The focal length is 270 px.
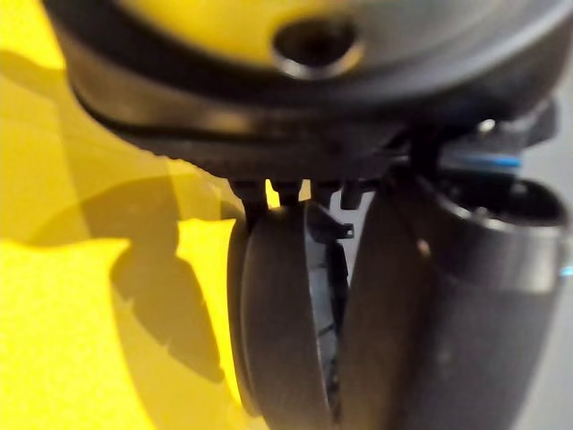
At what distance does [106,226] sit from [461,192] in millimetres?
103

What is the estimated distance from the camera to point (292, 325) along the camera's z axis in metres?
0.101

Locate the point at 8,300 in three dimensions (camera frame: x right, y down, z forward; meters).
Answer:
(-0.067, 0.017, 0.061)

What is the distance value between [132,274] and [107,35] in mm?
78

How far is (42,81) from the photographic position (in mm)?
77

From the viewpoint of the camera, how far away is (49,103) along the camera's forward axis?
0.255ft

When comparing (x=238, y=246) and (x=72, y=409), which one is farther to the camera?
(x=238, y=246)

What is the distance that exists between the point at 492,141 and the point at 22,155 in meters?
0.112

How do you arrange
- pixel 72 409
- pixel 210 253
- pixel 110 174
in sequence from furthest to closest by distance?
pixel 210 253 > pixel 110 174 > pixel 72 409

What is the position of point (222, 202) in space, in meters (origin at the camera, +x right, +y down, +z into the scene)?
(-0.045, -0.016, 0.159)

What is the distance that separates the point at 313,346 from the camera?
97 millimetres

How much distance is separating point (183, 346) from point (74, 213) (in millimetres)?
65

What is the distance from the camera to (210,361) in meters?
0.125

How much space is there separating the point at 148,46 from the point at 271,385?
113mm

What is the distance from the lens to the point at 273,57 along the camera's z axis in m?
0.041

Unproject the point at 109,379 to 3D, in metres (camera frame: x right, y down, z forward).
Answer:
(-0.057, 0.046, 0.080)

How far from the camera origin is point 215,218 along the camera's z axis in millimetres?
150

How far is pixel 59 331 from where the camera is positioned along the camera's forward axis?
0.070 meters

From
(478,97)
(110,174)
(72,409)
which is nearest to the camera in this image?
(478,97)

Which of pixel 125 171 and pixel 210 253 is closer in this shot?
pixel 125 171

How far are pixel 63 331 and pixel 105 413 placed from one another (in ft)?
0.092

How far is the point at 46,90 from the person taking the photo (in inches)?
3.04

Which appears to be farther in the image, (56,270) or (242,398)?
(242,398)
